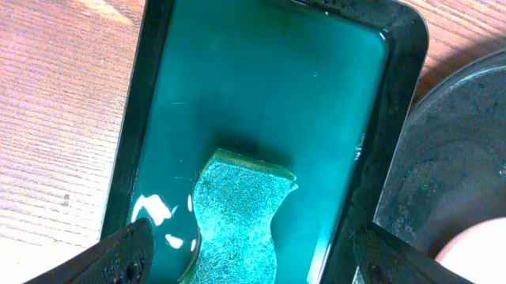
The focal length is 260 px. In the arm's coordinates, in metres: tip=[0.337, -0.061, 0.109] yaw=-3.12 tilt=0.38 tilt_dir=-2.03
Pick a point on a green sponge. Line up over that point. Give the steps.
Green sponge: pixel (245, 185)
Going straight down, the gripper lands at: (230, 173)
Error right in the image ≈ 0.012 m
Error up in the image ≈ -0.009 m
Image right, in the arm's axes = (cos(yaw), sin(yaw)) = (cos(-3.12), sin(-3.12)) = (-1.000, -0.022)
Image up, in the arm's axes = (-sin(yaw), cos(yaw)) = (0.022, -1.000)
Move = error right · image right + error up · image up = 0.012 · (-1.000, -0.022) + (-0.009) · (0.022, -1.000) = (-0.012, 0.009) m
Goal = tip + move = (0.337, -0.061) + (-0.012, 0.009) = (0.325, -0.052) m
Distance to move = √((-0.012)² + 0.009²) = 0.015 m
Lined up already (within 0.02 m)? 0.015 < 0.02, so yes
